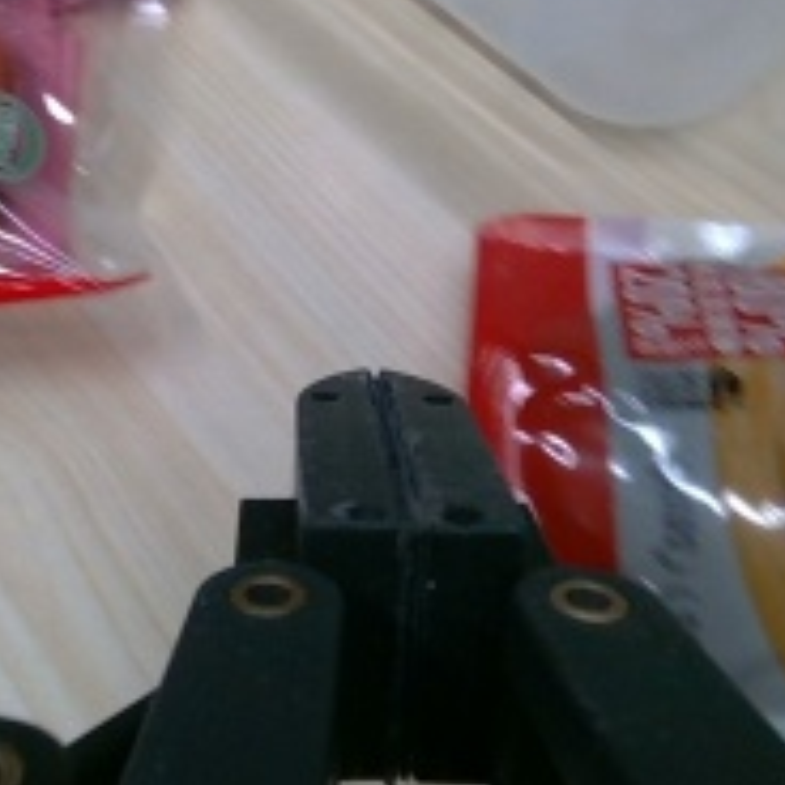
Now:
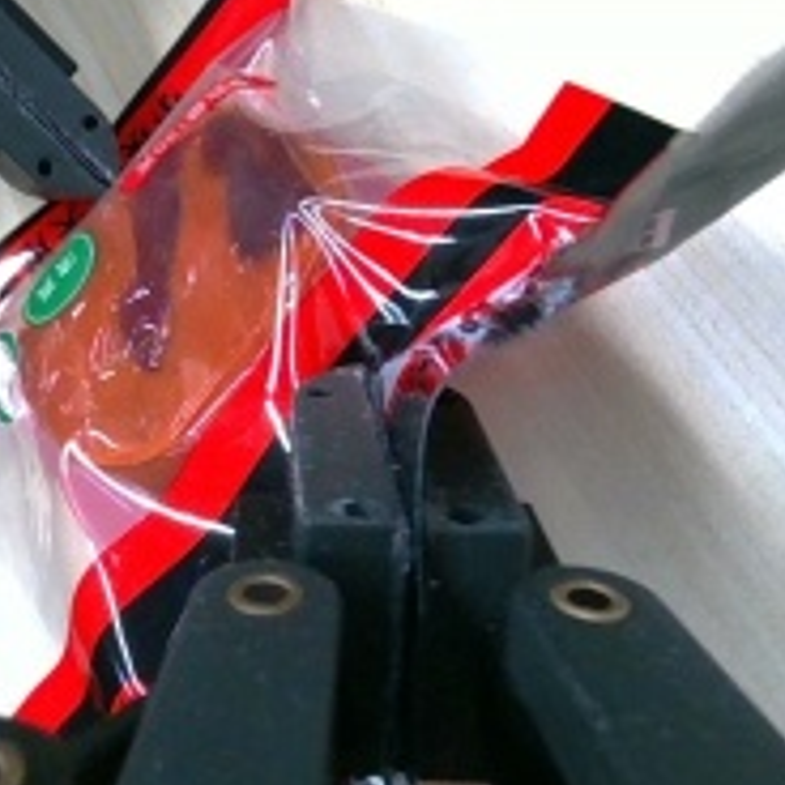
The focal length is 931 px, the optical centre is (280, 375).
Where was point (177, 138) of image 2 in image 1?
moved
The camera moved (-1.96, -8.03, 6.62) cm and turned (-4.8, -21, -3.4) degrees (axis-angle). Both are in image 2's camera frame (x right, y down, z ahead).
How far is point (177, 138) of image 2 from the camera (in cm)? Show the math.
In image 1: it moved, so can't triangulate
Depth ~ 14.8 cm
